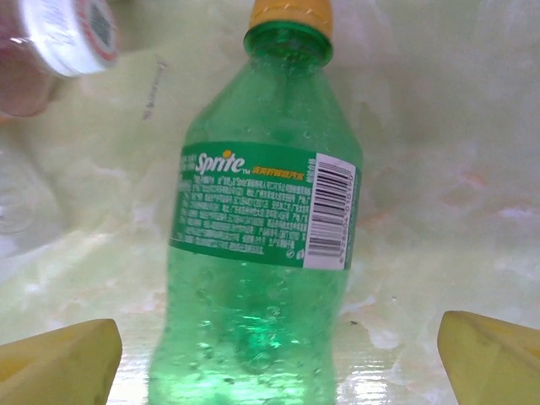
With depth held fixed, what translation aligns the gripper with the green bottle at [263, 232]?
0.4 centimetres to the left; 3.0 centimetres up.

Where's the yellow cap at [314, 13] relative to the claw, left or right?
Right.

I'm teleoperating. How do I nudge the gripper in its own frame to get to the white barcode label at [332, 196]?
1.5 centimetres to the right; 3.6 centimetres up; 1.4 centimetres forward.

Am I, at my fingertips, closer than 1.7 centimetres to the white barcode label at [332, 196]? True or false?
False.

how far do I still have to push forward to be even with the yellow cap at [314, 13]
Around 5.5 centimetres.

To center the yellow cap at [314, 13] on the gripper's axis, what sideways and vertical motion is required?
1.2 centimetres to the right; 8.4 centimetres up.

